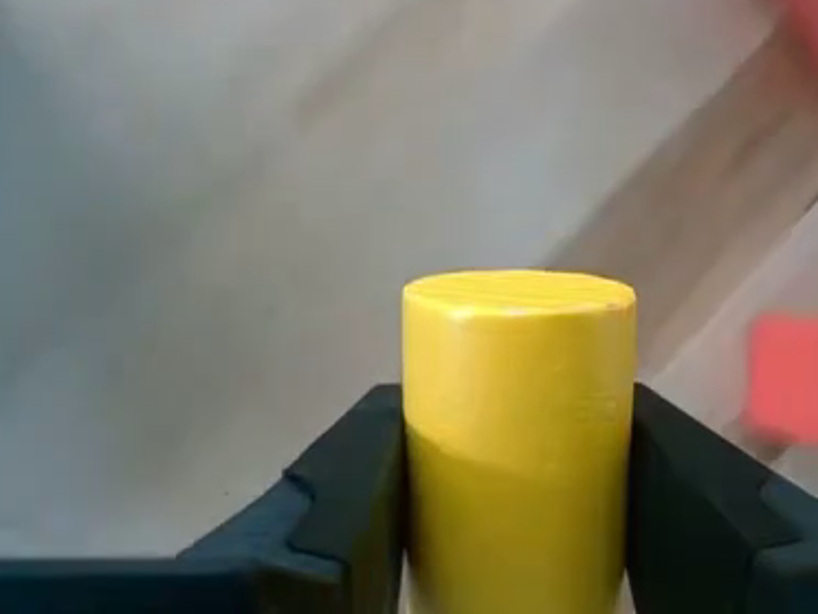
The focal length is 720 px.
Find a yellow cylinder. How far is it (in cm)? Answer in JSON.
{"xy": [515, 335], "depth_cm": 8.0}
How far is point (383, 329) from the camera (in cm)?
17.6
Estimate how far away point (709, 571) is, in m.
0.07
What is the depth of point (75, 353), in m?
0.16
